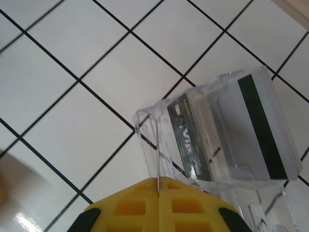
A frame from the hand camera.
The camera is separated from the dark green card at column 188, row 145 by 19.8 centimeters.
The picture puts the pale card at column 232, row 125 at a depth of 17.5 centimeters.
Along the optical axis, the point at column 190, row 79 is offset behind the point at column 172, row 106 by 5.1 centimeters.
